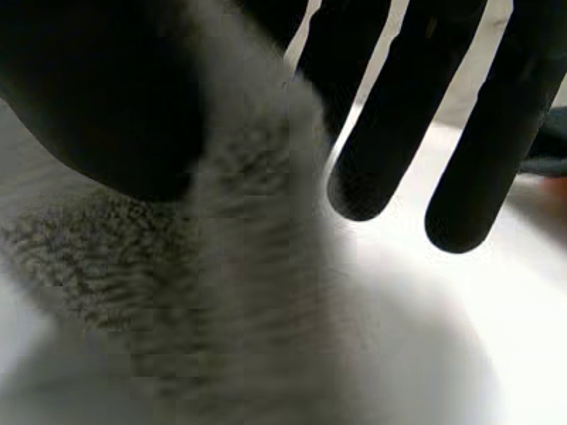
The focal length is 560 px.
The z-distance from the camera to the point at <82, 370> is 11.6 cm.
The z-distance from the camera to the point at <437, 316> is 17.3 cm.
The z-distance from the camera to the point at <508, 320> is 18.0 cm.
The z-distance from the camera to the point at <476, 325> is 17.4 cm.
